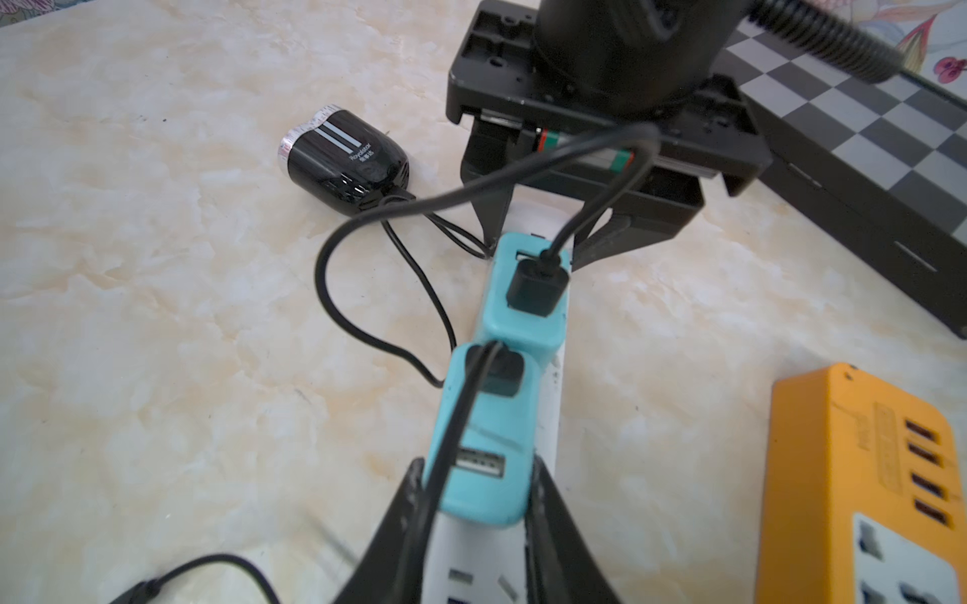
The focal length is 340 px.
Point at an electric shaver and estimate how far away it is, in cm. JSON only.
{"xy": [343, 161], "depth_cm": 19.0}
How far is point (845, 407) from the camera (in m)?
0.145
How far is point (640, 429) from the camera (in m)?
0.164
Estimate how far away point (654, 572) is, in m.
0.138
